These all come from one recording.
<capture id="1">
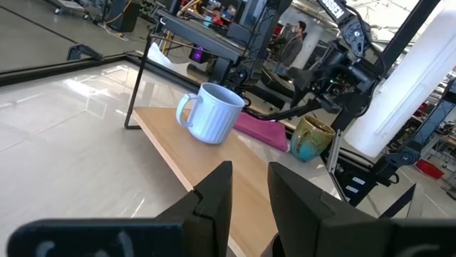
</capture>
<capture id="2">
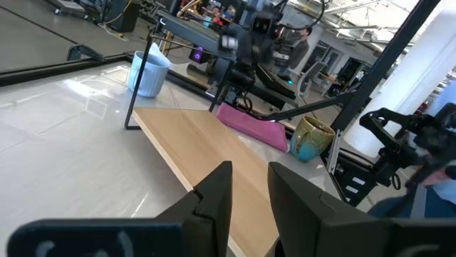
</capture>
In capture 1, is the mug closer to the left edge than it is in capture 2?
yes

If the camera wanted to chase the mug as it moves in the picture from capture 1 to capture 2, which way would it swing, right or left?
right

